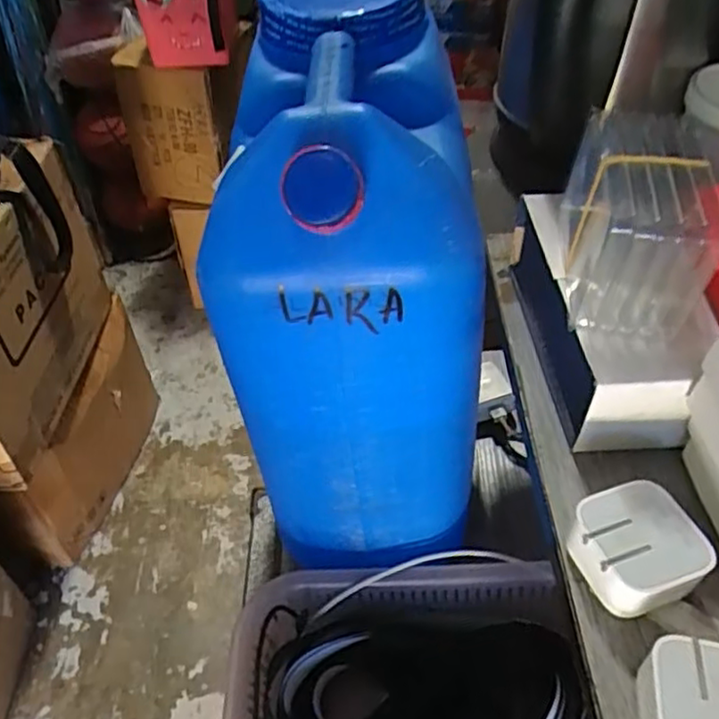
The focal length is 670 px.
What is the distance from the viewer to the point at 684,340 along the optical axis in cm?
31.2

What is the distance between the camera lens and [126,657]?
52.97 inches

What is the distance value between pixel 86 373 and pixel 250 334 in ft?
3.792

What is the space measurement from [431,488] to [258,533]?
24.4 cm

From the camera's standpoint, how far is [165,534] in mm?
1538

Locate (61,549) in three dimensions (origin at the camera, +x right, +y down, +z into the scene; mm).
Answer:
(-650, 414, 1450)

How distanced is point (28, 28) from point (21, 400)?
5.232 ft

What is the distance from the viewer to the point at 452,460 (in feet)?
1.606

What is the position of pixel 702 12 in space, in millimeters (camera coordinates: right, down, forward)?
(217, -219, 419)

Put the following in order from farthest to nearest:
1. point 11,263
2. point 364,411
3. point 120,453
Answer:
1. point 120,453
2. point 11,263
3. point 364,411

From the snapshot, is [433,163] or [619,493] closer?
[619,493]

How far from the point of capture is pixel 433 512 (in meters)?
0.519

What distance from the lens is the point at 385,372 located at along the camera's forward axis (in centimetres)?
39.0

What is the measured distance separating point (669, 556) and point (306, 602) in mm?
327

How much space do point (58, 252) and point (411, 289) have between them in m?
1.099

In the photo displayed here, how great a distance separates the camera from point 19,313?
3.698ft

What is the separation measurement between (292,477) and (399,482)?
7.7 cm

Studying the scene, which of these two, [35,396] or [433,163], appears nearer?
[433,163]

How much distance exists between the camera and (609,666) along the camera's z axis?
0.911ft

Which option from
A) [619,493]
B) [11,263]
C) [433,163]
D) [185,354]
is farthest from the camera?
[185,354]

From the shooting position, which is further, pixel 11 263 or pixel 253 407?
pixel 11 263

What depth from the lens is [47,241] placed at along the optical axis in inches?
47.61

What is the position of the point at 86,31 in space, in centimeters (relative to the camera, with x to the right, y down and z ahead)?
(-94.5, -113.3, 222.3)
